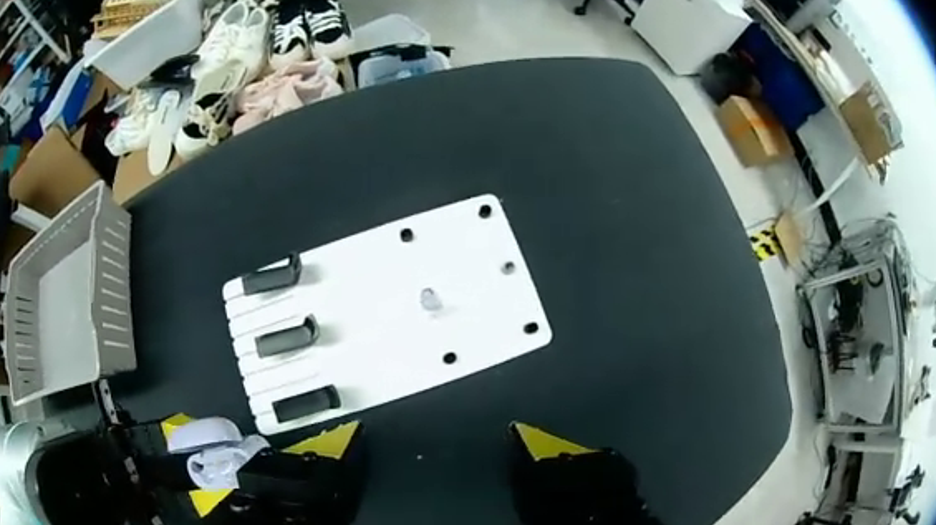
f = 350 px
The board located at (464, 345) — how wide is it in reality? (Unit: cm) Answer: about 16.0 centimeters
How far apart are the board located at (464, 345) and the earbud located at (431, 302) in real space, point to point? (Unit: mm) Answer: about 53 millimeters
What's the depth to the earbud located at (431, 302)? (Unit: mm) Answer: about 295 millimeters
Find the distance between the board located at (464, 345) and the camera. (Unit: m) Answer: about 0.315 meters
